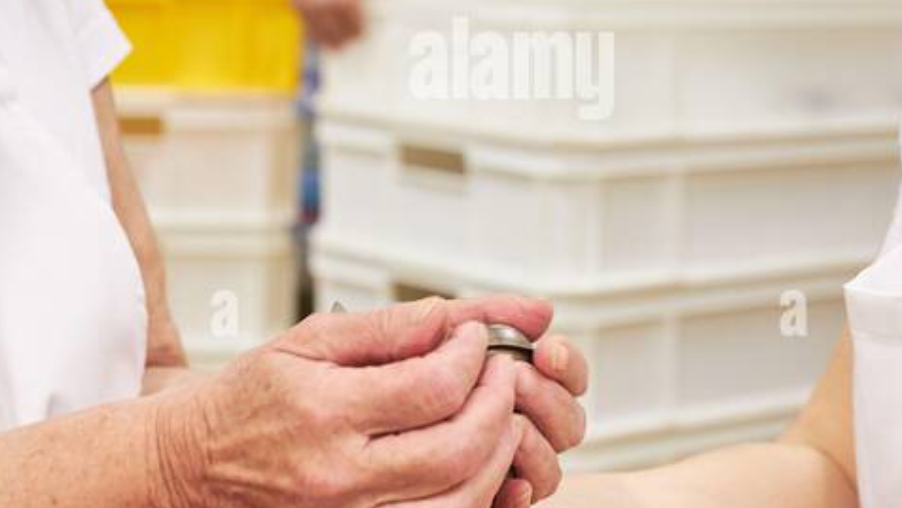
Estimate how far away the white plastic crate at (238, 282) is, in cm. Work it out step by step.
Opposite edges: (167, 290), (299, 290)
Physical size ≈ 14.7 cm
Size in pixels = 299 − 167 = 132 px
Focal length ≈ 1990 px
Distance from the camera = focal length × physical size ÷ size in pixels = 1990 × 14.7 ÷ 132 = 221.6 cm
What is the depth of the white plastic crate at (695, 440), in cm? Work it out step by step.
Opposite edges: (566, 461), (789, 423)
Physical size ≈ 22.3 cm
Size in pixels = √((789 − 566)² + (461 − 423)²) = 226 px
Distance from the camera = focal length × physical size ÷ size in pixels = 1990 × 22.3 ÷ 226 = 196.4 cm
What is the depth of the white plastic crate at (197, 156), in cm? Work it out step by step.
Opposite edges: (126, 156), (301, 156)
Physical size ≈ 19.4 cm
Size in pixels = 301 − 126 = 175 px
Distance from the camera = focal length × physical size ÷ size in pixels = 1990 × 19.4 ÷ 175 = 220.6 cm
